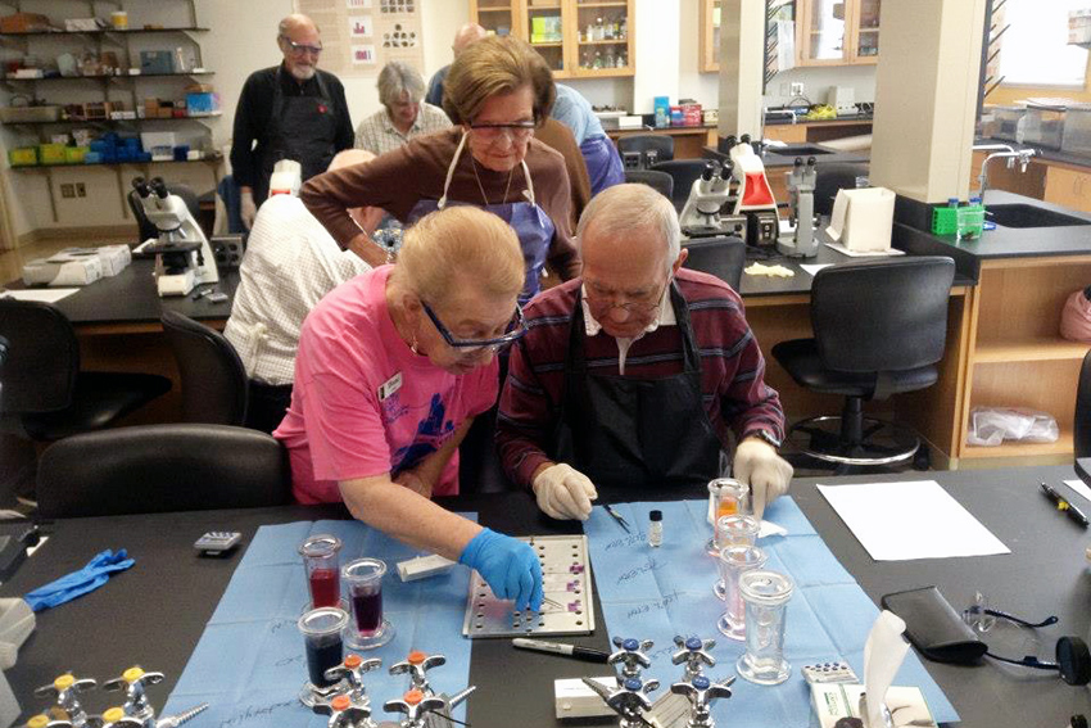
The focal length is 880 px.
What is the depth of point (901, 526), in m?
1.458
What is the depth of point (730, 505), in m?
1.434
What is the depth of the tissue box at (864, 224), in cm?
342.0
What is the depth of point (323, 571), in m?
1.257
